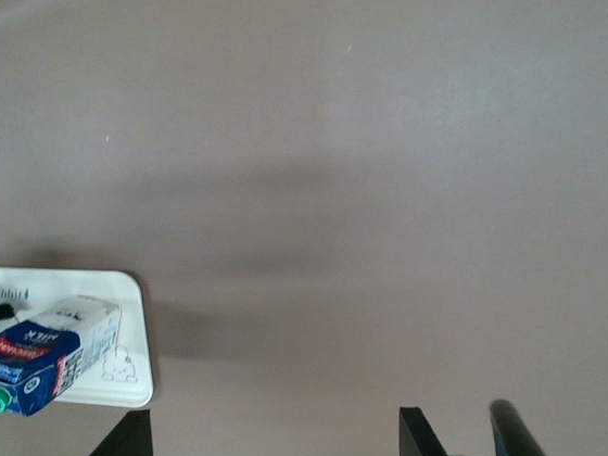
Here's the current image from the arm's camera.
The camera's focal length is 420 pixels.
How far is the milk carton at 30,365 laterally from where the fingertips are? left 27 centimeters
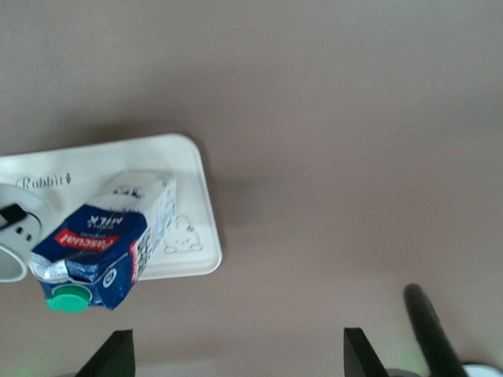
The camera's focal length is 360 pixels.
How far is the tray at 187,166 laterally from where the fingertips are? left 9 centimeters
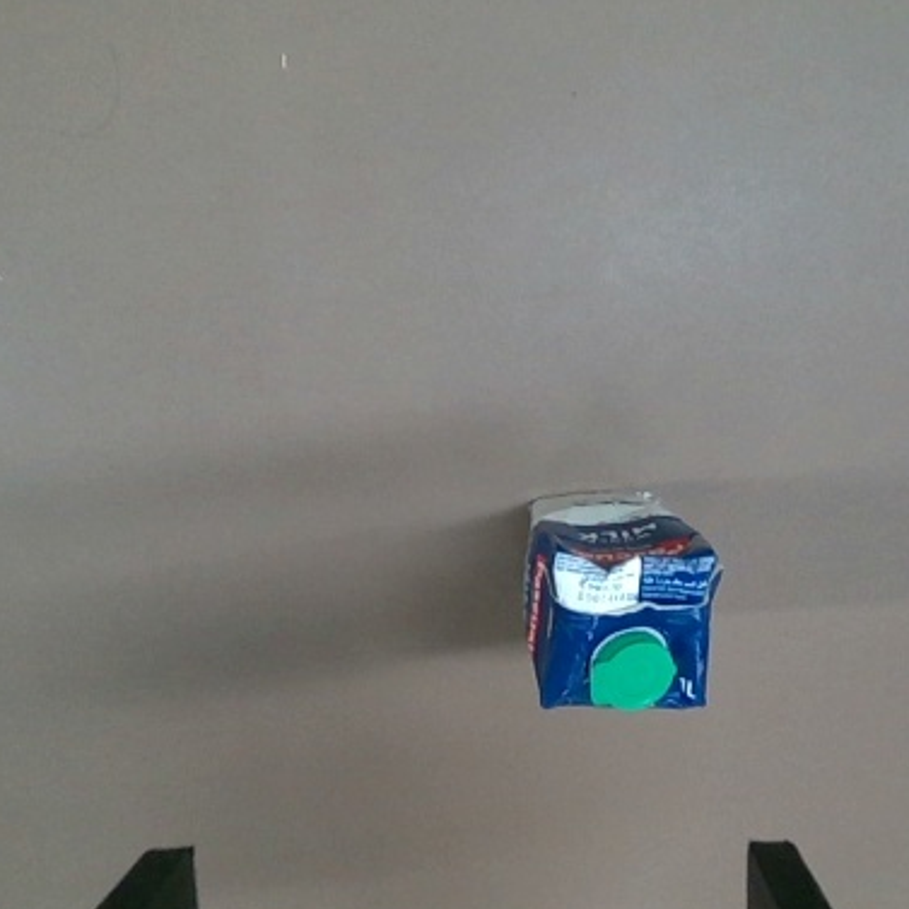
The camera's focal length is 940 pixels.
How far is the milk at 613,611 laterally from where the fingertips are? right 4 centimeters
